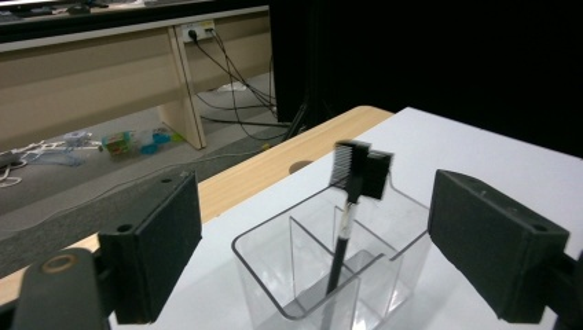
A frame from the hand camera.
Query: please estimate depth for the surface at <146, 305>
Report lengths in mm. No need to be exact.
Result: about 66 millimeters
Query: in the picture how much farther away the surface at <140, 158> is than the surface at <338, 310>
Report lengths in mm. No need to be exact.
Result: about 1501 millimeters
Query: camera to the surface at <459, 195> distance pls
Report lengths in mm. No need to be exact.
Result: about 85 millimeters
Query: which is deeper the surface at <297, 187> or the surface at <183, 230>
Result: the surface at <297, 187>
